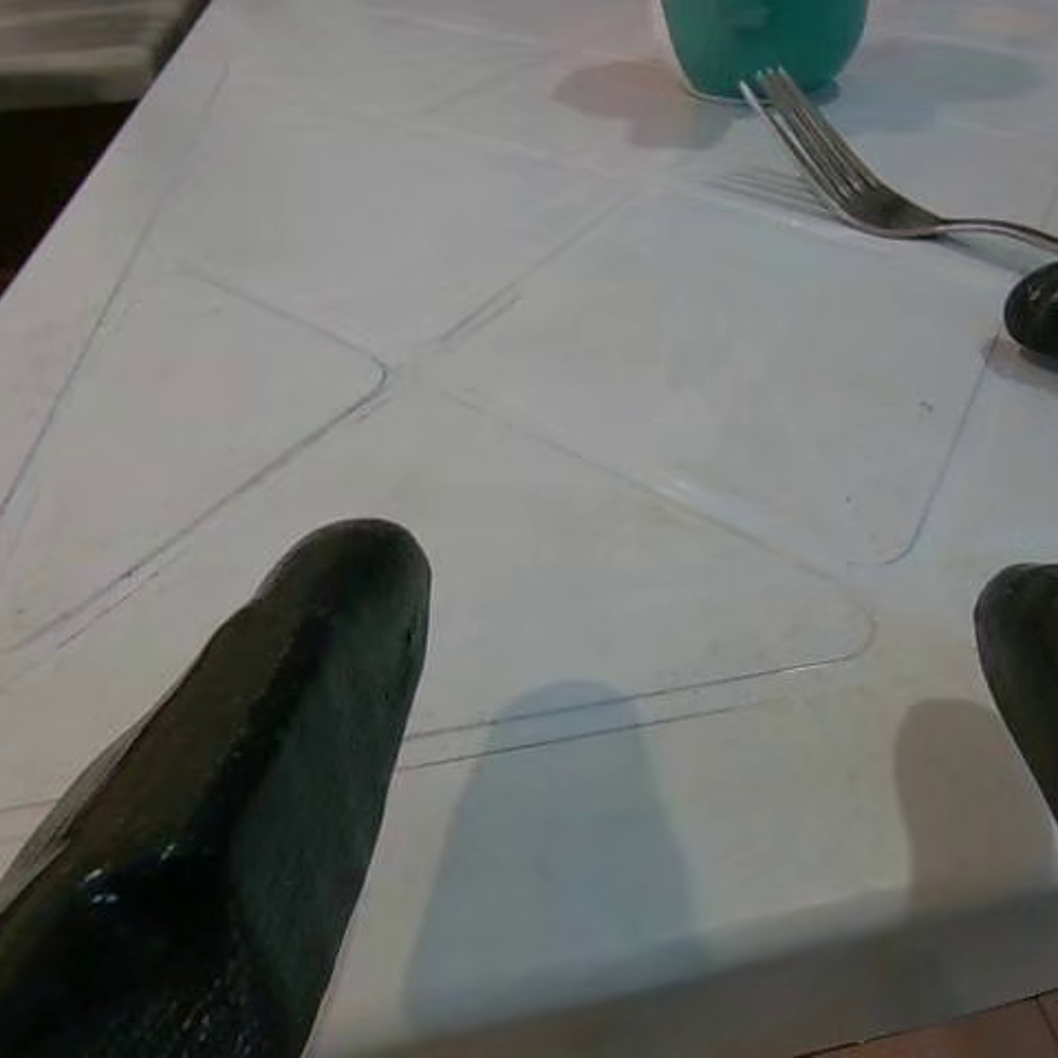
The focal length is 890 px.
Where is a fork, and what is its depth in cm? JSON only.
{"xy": [851, 188], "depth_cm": 24.7}
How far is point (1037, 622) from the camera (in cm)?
9.1
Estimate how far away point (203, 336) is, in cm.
20.3
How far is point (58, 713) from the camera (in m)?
0.127
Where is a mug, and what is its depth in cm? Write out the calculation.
Position in the image: (719, 42)
Endpoints: (664, 49), (854, 49)
Size in the image = 854 − 664 = 190 px
True size ≈ 6.5 cm
Depth = focal length × true size / size in the image = 890 × 6.5 / 190 = 30.4 cm
